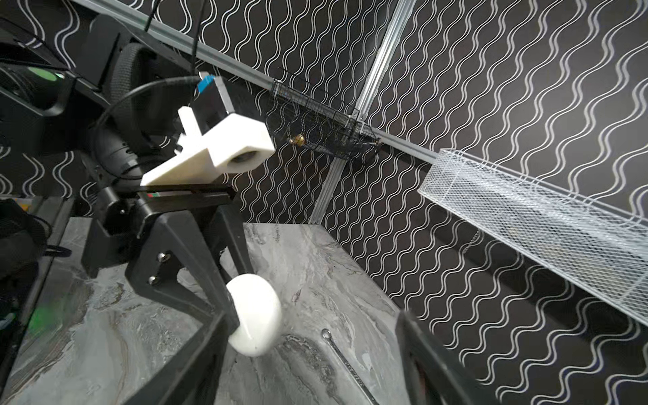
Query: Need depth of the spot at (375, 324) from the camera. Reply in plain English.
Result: Depth: 54.9 centimeters.
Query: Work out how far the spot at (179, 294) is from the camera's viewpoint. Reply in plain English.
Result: Roughly 15.7 centimeters from the viewpoint.
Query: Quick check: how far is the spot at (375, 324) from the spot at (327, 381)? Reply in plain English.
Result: approx 20.8 centimeters
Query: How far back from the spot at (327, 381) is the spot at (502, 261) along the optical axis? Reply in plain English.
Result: Approximately 13.5 centimeters.
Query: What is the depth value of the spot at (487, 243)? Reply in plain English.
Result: Roughly 54.4 centimeters from the viewpoint.
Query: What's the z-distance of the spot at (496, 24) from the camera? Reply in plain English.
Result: I'd estimate 57.8 centimeters.
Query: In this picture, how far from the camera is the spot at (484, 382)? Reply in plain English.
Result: Roughly 51.6 centimeters.
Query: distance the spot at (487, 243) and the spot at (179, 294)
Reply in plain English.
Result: roughly 64.4 centimeters
